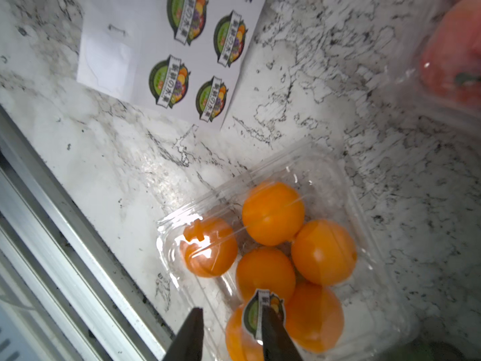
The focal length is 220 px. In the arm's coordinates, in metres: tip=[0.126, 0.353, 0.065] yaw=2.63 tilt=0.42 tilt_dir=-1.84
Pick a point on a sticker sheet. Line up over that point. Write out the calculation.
Sticker sheet: at (162, 53)
Spot straight below the gripper: (239, 295)
Error right in the image ≈ -0.045 m
Error up in the image ≈ 0.121 m
Image right, in the arm's axes = (cos(yaw), sin(yaw)) = (cos(2.63), sin(2.63)) = (-0.872, 0.490)
Image up, in the arm's axes = (-sin(yaw), cos(yaw)) = (-0.490, -0.872)
Move = error right × image right + error up × image up = -0.045 × (-0.872, 0.490) + 0.121 × (-0.490, -0.872) = (-0.020, -0.128) m
Goal = tip + move = (0.126, 0.353) + (-0.020, -0.128) = (0.106, 0.225) m
Distance to move = √((-0.020)² + (-0.128)²) = 0.130 m
Lined up already (within 0.02 m)? 0.130 ≥ 0.02, so no
